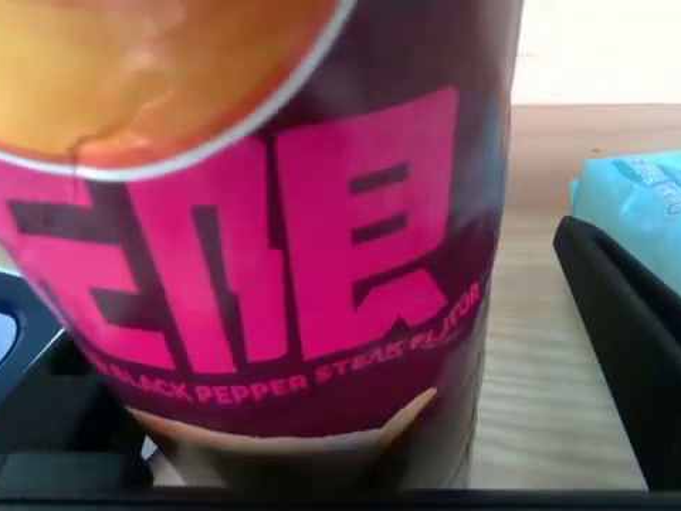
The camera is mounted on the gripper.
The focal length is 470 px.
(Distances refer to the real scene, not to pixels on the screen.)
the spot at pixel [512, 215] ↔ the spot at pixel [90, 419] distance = 24cm
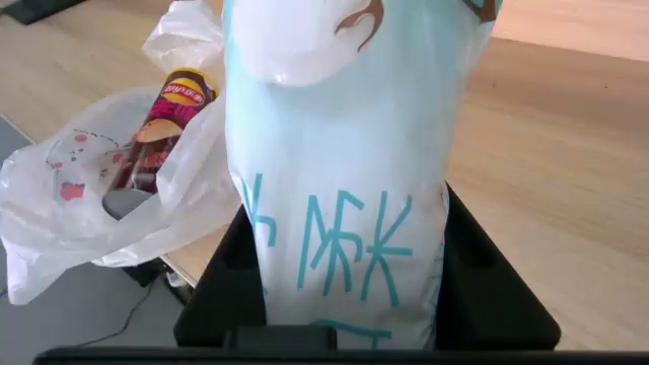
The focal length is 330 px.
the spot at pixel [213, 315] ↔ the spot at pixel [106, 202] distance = 30cm
